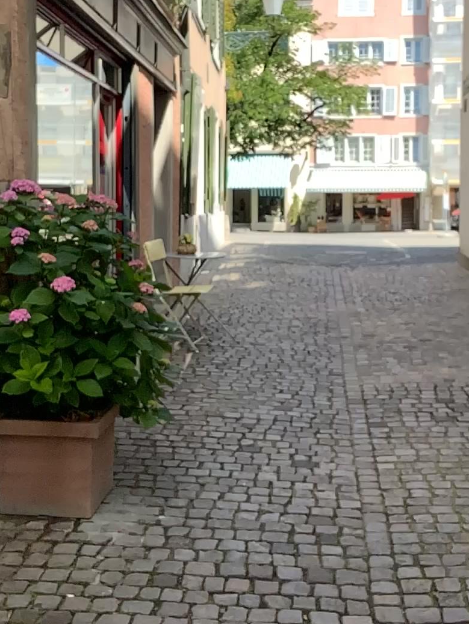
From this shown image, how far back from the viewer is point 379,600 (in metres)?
3.25

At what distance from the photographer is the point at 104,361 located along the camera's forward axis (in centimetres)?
386

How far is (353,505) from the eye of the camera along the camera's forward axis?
4074 mm

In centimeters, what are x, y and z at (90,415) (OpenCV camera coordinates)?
(-58, 42, 395)

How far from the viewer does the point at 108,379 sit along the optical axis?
399 centimetres

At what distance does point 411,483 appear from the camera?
432 centimetres

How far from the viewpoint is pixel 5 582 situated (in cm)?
332

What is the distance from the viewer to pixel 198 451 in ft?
15.5

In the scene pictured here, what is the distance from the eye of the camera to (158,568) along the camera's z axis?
11.3 ft

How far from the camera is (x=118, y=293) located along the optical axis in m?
3.99
